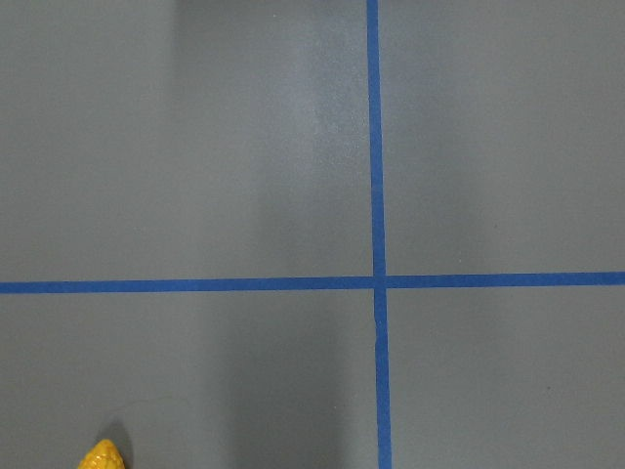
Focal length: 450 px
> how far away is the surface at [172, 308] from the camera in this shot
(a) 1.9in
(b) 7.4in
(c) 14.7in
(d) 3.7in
c
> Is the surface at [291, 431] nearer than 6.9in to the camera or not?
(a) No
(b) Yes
a
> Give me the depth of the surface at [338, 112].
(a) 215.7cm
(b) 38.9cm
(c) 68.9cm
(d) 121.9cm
b
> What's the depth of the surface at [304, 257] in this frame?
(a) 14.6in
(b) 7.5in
a
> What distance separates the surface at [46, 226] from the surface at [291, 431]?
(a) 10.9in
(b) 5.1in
a
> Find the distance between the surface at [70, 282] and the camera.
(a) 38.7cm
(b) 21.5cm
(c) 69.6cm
a
